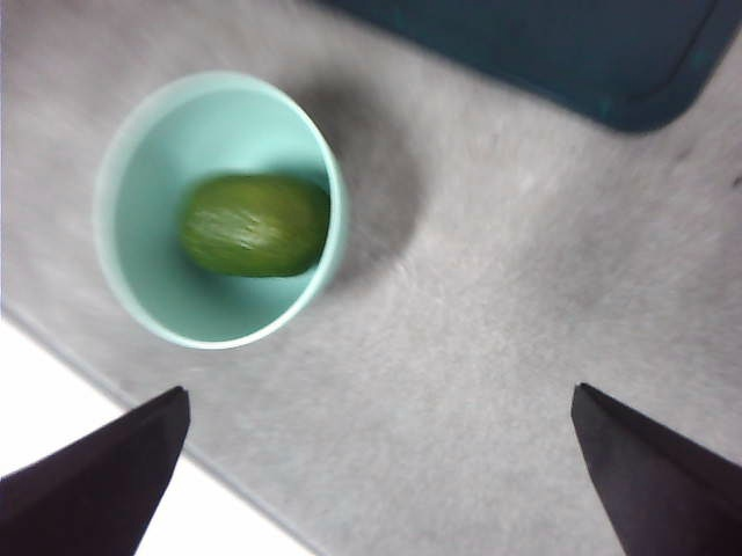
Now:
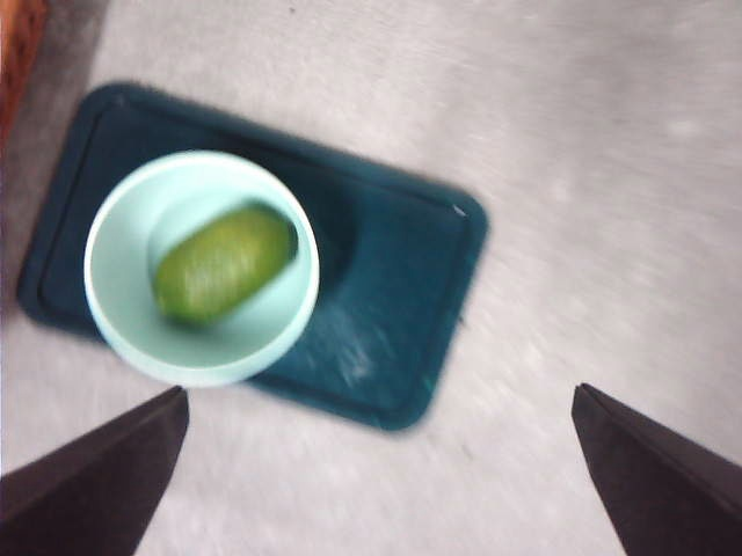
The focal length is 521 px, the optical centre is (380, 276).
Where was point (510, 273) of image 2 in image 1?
out of view
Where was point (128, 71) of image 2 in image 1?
out of view
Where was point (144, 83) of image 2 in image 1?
out of view
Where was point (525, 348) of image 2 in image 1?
out of view
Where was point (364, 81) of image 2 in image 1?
out of view
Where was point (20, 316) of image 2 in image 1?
out of view
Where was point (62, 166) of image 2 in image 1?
out of view
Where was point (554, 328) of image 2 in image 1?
out of view
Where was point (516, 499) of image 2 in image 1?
out of view
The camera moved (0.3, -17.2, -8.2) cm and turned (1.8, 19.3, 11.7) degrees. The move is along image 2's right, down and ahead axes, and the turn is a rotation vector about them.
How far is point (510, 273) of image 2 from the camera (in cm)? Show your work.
Match in image 1: out of view, so can't triangulate
Estimated depth ≈ 34.1 cm
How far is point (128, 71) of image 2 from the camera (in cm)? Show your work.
Match in image 1: out of view, so can't triangulate
Estimated depth ≈ 33.1 cm
